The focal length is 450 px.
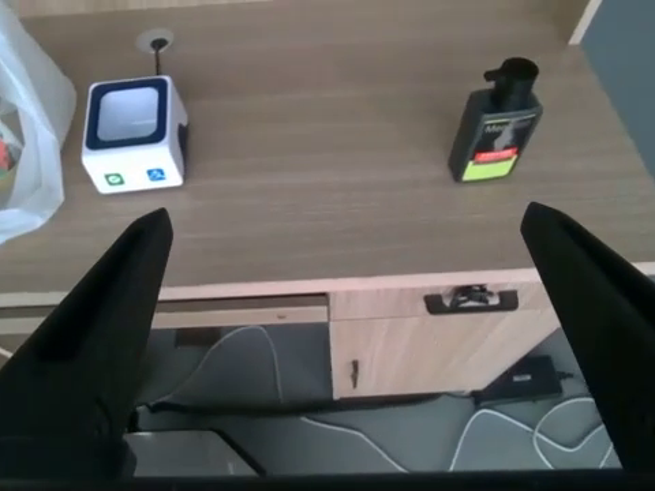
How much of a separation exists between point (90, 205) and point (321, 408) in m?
0.739

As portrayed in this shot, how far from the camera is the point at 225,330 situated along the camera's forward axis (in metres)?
1.137

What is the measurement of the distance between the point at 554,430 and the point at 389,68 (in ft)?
2.994

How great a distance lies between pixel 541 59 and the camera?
0.594 meters

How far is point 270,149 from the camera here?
1.697 feet

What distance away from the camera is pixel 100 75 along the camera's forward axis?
1.944ft

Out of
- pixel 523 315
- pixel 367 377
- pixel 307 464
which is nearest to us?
pixel 523 315

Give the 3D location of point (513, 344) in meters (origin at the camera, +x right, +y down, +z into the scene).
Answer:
(0.292, 0.155, 0.707)

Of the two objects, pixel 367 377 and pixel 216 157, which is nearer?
pixel 216 157

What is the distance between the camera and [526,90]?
389 millimetres

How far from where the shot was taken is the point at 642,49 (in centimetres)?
174.6

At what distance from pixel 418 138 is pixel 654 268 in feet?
0.903

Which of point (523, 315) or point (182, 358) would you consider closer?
point (523, 315)

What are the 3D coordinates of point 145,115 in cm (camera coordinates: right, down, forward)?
(-19.4, -13.9, 46.4)

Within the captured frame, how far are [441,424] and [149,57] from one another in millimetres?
947

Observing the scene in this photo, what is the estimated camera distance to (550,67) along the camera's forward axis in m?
0.586

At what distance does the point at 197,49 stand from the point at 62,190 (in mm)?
290

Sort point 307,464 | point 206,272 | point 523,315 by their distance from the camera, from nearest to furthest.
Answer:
1. point 206,272
2. point 523,315
3. point 307,464

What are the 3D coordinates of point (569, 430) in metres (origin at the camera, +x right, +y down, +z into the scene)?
(0.557, 0.426, 1.038)

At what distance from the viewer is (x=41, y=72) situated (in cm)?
48.6

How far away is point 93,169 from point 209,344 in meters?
0.744

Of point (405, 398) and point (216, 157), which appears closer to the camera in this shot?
point (216, 157)

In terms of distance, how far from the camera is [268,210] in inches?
18.56
